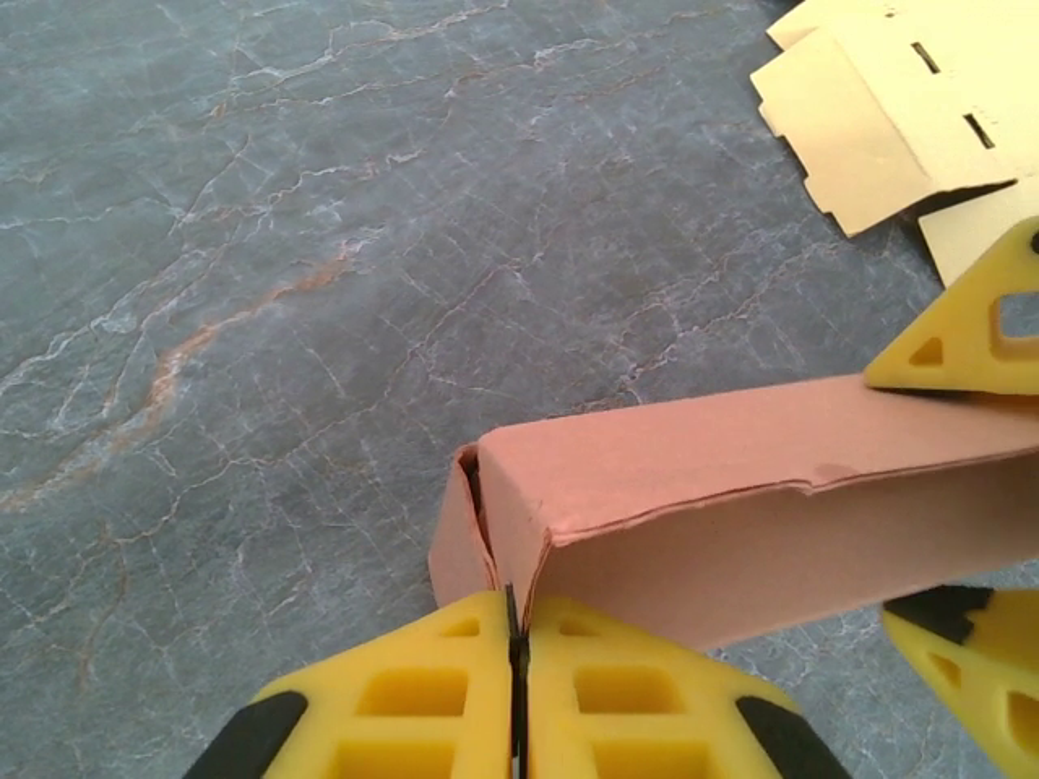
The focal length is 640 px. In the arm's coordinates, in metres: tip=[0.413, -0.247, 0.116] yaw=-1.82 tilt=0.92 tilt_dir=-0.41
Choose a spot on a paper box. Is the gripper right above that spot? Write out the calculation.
Paper box: at (731, 489)
Where the gripper would land: (451, 664)
Offset right in the picture ≈ 0.026 m
Offset up in the picture ≈ 0.016 m
Picture right, in the arm's axes = (cos(yaw), sin(yaw)) = (cos(-1.82), sin(-1.82)) = (-0.247, -0.969)
Picture up, in the arm's axes = (-sin(yaw), cos(yaw)) = (0.969, -0.247)
Move = offset right × picture right + offset up × picture up = 0.026 × (-0.247, -0.969) + 0.016 × (0.969, -0.247) = (0.009, -0.029) m
Target = tip + move = (0.413, -0.247) + (0.009, -0.029) = (0.422, -0.276) m
Distance to move = √(0.009² + (-0.029)²) = 0.030 m
Lined up (within 0.02 m)? 0.030 ≥ 0.02, so no
